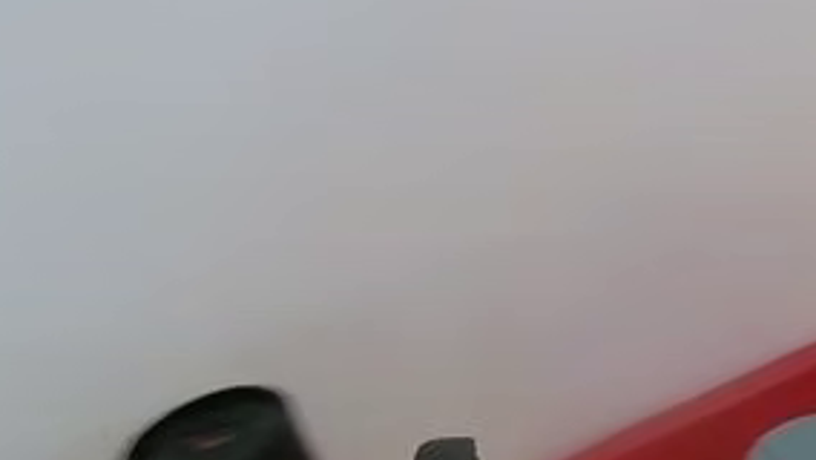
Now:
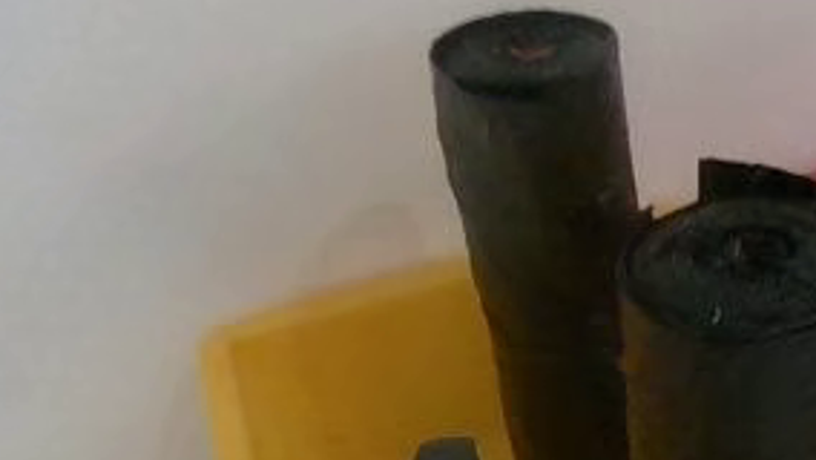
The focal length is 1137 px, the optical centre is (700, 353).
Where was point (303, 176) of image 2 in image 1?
out of view
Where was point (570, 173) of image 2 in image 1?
out of view
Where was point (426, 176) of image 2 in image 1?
out of view
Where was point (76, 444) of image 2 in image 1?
out of view
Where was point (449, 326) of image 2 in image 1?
out of view
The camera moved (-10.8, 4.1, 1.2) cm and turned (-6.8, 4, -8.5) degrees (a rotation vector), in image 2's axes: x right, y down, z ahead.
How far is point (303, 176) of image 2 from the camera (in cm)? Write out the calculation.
Match in image 1: out of view, so can't triangulate
Depth by eye ~ 34.8 cm
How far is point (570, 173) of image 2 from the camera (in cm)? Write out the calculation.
Match in image 1: out of view, so can't triangulate
Depth by eye ~ 27.1 cm
